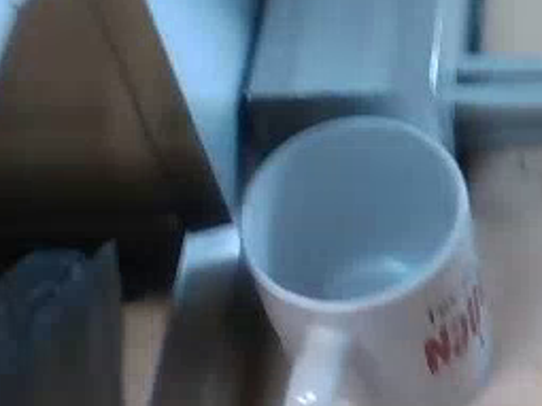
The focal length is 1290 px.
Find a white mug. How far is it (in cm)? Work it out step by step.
Location: (356, 217)
Edges: (275, 327), (478, 288)
Span in pixels = sqrt((478 - 275)^2 + (327 - 288)^2) = 207 px
Real span ≈ 7.3 cm
Distance from the camera = focal length * real span / span in pixels = 1290 * 7.3 / 207 = 45.5 cm
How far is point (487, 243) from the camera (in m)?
0.56
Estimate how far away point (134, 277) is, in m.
0.49
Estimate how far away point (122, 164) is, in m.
0.49
